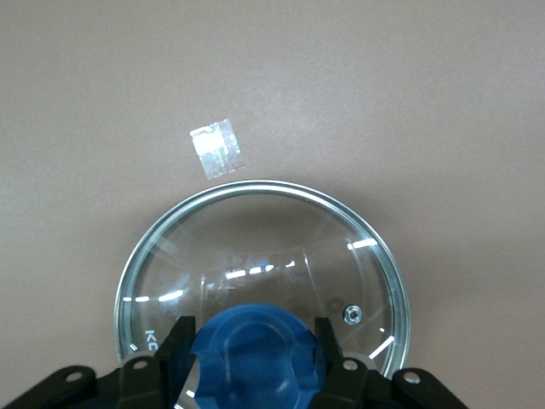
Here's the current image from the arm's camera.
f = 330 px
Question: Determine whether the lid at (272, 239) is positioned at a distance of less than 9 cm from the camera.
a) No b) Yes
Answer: a

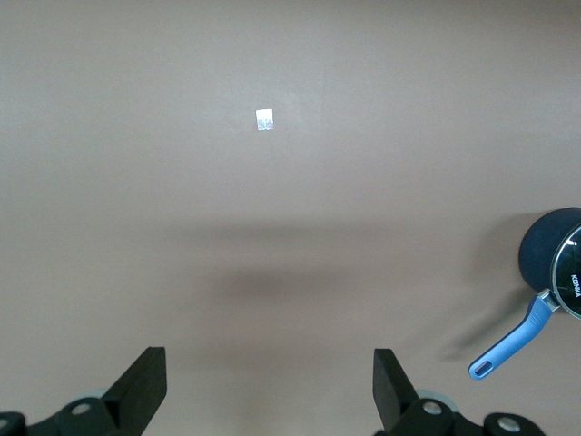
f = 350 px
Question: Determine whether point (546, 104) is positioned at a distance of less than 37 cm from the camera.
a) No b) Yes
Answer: a

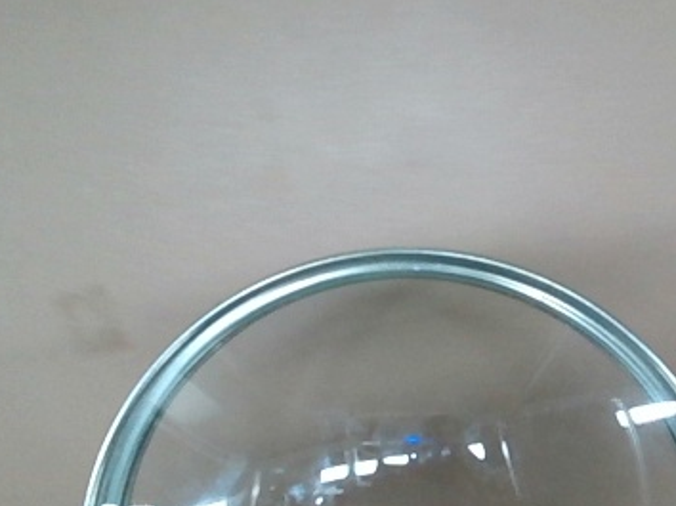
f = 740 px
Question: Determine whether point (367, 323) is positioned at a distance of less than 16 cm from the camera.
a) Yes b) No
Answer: b

